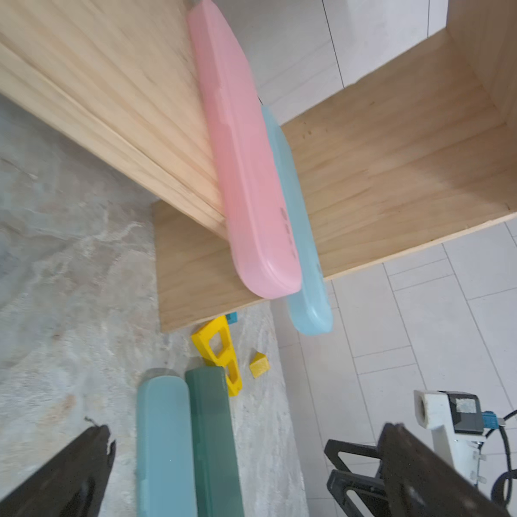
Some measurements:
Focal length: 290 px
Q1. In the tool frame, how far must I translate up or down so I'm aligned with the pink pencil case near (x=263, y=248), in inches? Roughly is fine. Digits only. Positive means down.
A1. -1

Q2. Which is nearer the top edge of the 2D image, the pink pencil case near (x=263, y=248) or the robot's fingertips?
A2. the pink pencil case near (x=263, y=248)

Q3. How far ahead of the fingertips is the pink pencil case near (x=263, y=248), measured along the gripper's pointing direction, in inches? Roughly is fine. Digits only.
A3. 3

